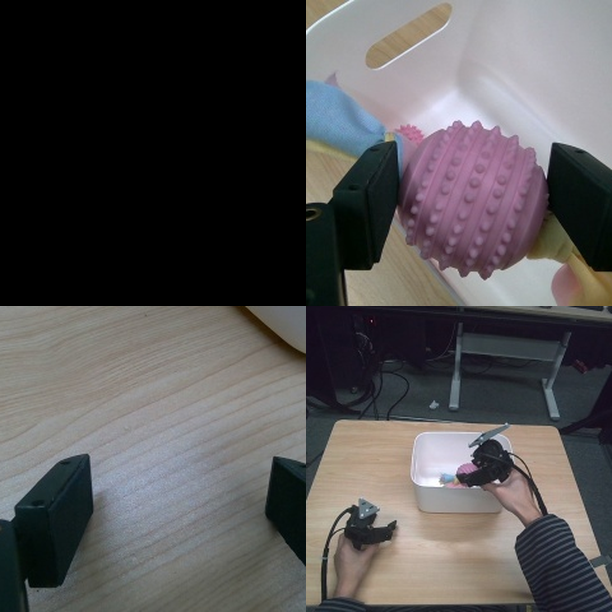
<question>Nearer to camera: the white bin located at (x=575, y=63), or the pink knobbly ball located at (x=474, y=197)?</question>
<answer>The pink knobbly ball.</answer>
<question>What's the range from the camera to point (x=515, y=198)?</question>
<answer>90 millimeters.</answer>
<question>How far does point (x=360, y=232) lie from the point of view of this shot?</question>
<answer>71 millimeters.</answer>
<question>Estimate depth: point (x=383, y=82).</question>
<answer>229 millimeters.</answer>
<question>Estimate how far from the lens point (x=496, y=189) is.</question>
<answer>89 millimeters.</answer>
